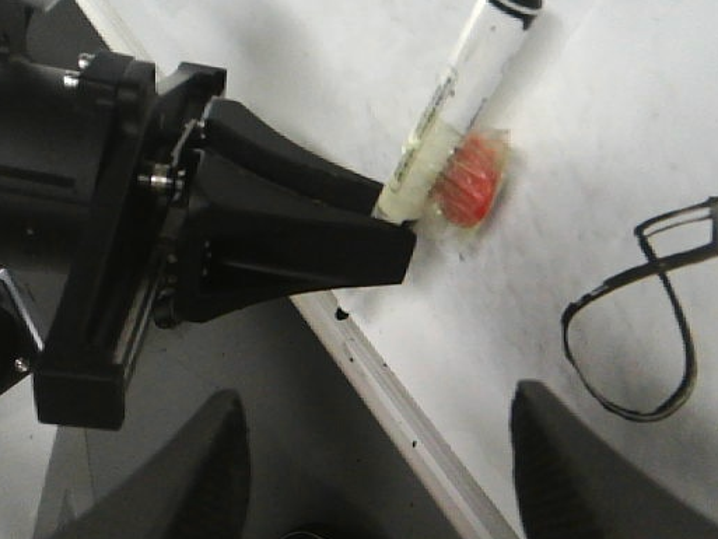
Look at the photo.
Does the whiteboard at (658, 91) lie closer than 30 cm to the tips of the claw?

yep

